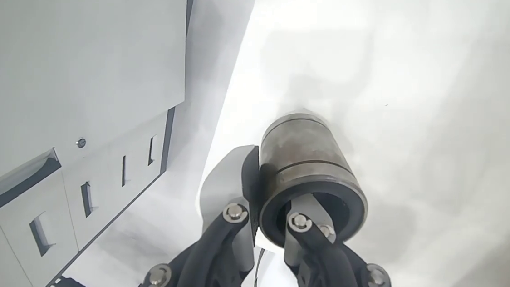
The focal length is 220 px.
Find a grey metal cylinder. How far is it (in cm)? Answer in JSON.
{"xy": [306, 166], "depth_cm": 10.3}
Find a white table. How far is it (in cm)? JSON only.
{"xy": [406, 43], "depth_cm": 12.7}
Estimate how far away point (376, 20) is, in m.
0.124
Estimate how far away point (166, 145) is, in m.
0.904
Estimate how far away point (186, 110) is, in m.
0.834
